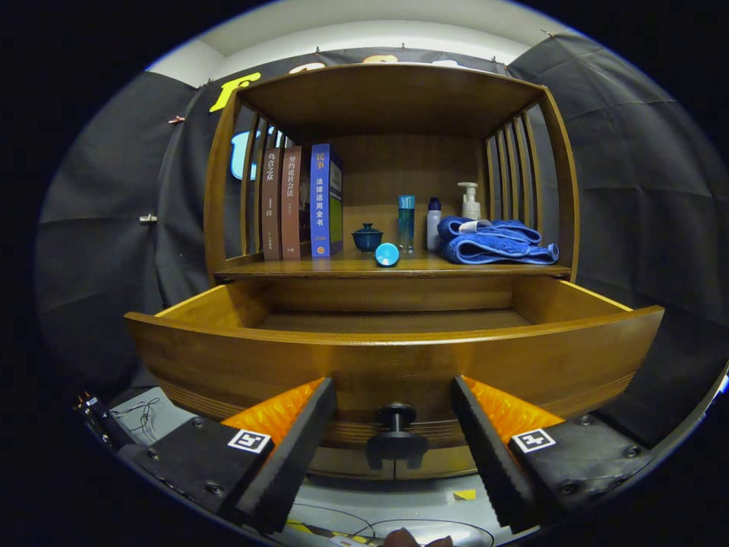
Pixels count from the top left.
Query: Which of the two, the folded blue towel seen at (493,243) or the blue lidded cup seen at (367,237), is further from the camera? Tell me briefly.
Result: My answer is the blue lidded cup.
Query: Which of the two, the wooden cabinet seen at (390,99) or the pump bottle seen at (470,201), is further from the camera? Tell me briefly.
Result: My answer is the pump bottle.
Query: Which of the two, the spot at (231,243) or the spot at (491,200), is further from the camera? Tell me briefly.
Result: My answer is the spot at (231,243).
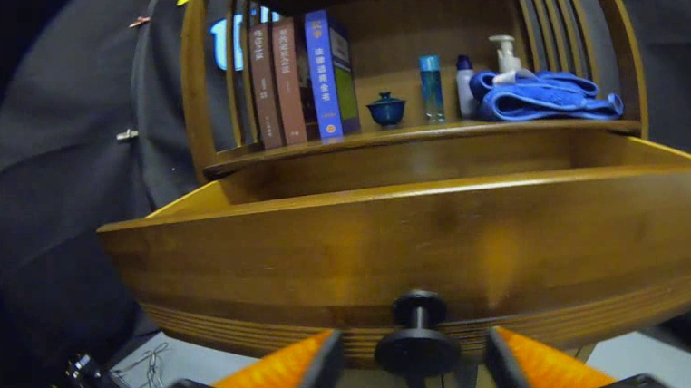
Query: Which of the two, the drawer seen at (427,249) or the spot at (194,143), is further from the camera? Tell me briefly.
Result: My answer is the spot at (194,143).
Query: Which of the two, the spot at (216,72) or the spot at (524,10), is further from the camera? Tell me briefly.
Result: My answer is the spot at (216,72).
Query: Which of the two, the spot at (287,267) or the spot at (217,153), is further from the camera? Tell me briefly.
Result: My answer is the spot at (217,153).
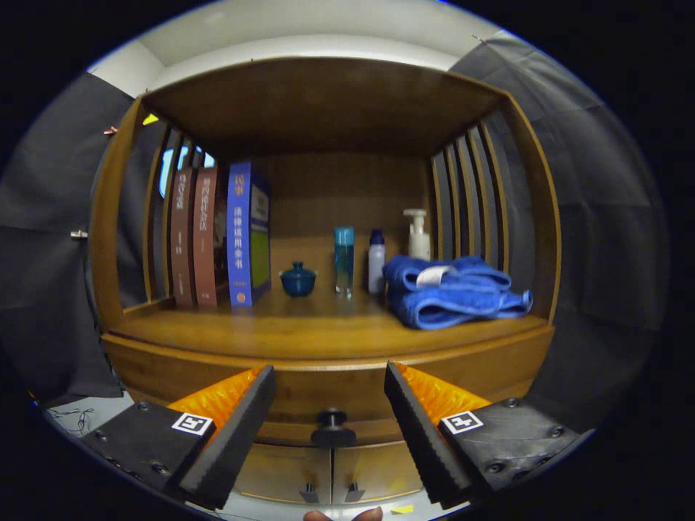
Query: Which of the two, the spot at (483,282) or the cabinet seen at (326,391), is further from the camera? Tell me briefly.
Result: My answer is the spot at (483,282).
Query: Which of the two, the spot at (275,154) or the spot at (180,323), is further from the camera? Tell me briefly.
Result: My answer is the spot at (275,154).
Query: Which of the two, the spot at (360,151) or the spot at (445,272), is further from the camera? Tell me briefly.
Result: My answer is the spot at (360,151).
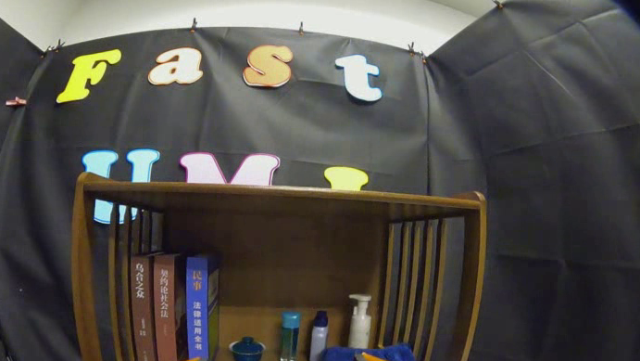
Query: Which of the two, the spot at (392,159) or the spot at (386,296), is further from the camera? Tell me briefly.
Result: My answer is the spot at (392,159).
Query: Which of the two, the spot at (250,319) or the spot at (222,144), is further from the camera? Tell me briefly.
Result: My answer is the spot at (222,144).
